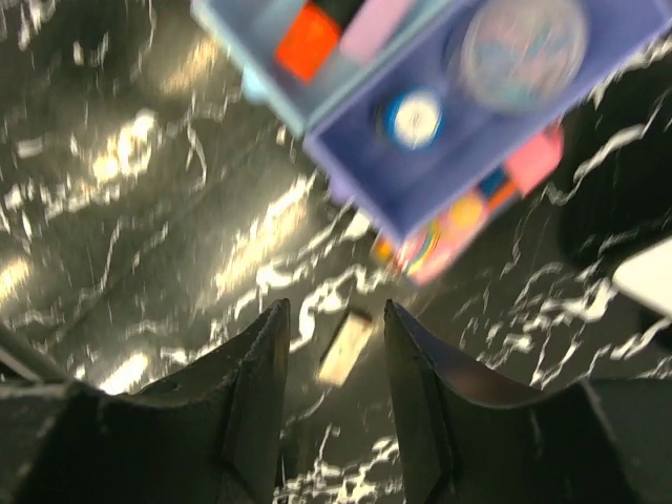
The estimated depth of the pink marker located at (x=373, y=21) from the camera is 9 in.
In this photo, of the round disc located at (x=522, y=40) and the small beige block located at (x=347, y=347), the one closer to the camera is the round disc.
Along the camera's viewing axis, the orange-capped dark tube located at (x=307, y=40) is 9 in out.
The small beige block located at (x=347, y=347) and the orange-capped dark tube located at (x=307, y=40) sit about 8 in from each other.
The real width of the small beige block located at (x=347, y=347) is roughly 1 in.
